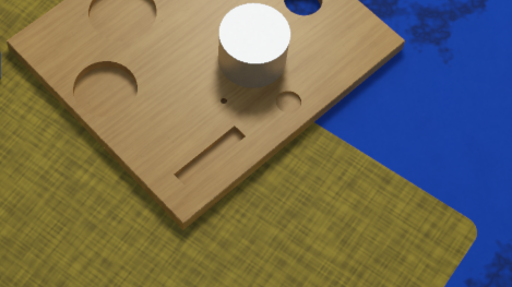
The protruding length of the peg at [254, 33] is 34 millimeters.
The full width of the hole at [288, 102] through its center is 18 millimeters.
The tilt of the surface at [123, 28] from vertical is 90 deg.
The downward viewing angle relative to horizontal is 63 deg.
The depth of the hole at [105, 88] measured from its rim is 8 millimeters.
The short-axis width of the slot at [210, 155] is 12 millimeters.
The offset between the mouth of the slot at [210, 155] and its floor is 5 millimeters.
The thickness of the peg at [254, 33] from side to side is 49 millimeters.
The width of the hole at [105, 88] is 46 millimeters.
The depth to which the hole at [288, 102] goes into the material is 3 millimeters.
